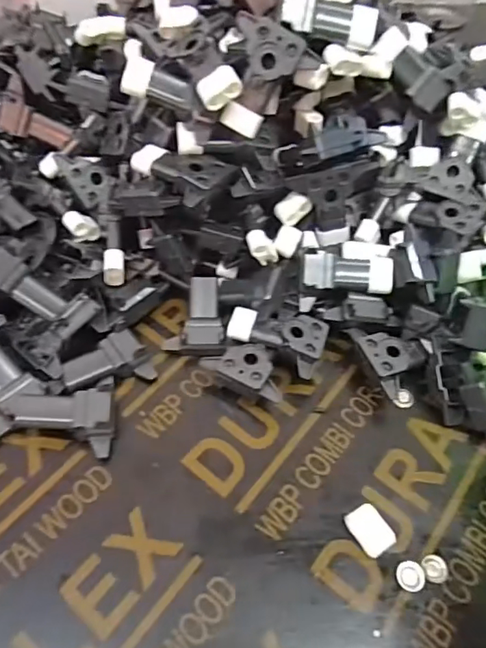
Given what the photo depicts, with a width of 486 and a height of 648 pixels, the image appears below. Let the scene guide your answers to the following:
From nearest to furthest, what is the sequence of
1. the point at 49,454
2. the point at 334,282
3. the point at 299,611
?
the point at 299,611, the point at 49,454, the point at 334,282

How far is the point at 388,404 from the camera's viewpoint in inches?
13.82

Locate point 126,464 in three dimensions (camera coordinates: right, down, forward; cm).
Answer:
(-7.3, 8.8, 31.8)

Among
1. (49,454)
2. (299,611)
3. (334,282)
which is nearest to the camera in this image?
(299,611)

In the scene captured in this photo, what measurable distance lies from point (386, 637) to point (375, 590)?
0.072 ft

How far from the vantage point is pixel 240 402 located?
34.7cm

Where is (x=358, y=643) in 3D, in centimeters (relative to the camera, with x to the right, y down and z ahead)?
(6.0, 16.5, 26.3)

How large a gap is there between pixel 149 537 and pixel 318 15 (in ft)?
1.11

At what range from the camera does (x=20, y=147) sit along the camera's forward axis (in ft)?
1.40

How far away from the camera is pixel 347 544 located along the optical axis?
0.29 metres

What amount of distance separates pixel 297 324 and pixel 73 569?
0.20m

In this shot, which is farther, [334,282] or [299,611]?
[334,282]

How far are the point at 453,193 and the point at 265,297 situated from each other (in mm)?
168

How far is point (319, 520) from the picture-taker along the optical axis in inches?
11.80

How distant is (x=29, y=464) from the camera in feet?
1.04

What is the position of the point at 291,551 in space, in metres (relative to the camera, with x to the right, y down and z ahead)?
(0.028, 0.130, 0.290)

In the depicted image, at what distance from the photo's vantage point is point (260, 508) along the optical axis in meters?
0.30

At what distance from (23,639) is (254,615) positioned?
0.389 feet

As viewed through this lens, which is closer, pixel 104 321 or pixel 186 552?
pixel 186 552

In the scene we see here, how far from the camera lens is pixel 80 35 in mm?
399

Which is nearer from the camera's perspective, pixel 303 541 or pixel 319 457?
pixel 303 541

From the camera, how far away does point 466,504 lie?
1.013ft

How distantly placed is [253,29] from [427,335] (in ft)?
0.75
